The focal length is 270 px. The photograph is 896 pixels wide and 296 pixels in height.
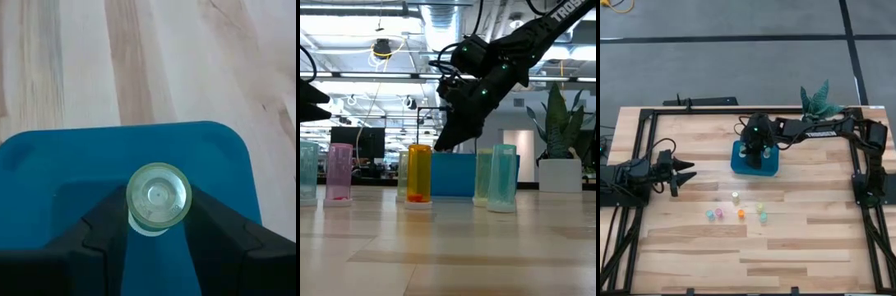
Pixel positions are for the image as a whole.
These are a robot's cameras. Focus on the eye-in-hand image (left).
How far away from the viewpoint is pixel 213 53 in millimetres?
236

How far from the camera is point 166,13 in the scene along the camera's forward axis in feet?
0.83

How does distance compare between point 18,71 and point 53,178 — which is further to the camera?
point 18,71

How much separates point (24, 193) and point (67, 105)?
0.09 meters

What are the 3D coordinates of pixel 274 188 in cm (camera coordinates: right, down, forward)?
(8.8, 2.9, 19.3)

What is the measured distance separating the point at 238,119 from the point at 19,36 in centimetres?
21.0

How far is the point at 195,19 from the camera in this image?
251mm

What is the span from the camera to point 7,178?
0.448 ft

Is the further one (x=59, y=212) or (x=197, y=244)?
(x=59, y=212)

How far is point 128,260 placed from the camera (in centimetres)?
17.2

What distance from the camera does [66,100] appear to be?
21.8 cm

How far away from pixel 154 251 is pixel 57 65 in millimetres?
173

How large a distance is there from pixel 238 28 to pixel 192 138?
158 millimetres

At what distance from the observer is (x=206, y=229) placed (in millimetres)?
80

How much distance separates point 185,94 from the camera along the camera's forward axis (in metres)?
0.22

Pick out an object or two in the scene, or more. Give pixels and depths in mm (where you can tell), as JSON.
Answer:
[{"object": "smooth teal basket", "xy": [30, 181], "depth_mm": 157}, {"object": "clear pale-green bottle", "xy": [158, 195]}]

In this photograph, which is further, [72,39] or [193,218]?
[72,39]

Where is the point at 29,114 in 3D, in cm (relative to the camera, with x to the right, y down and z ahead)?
(-9.7, -2.8, 21.3)
